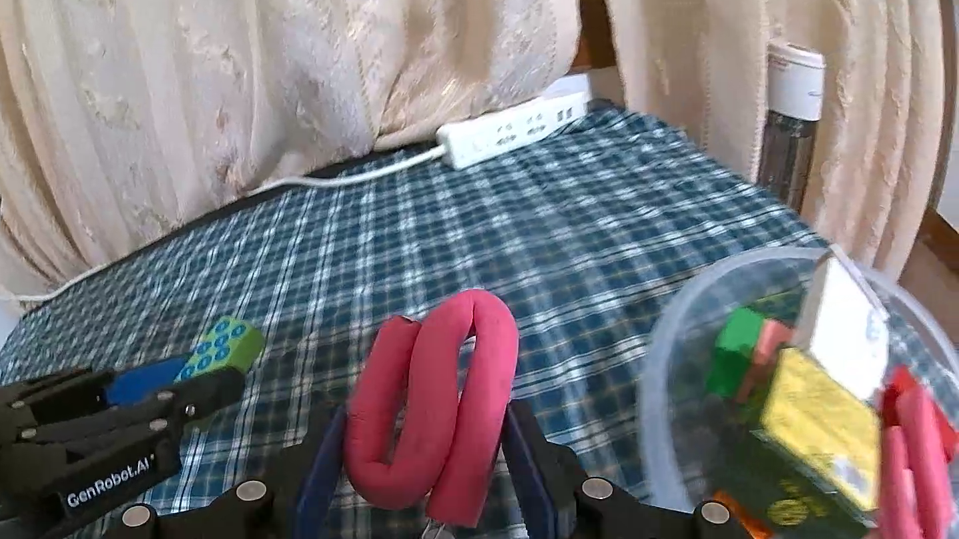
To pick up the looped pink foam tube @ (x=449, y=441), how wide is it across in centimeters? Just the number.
4.5

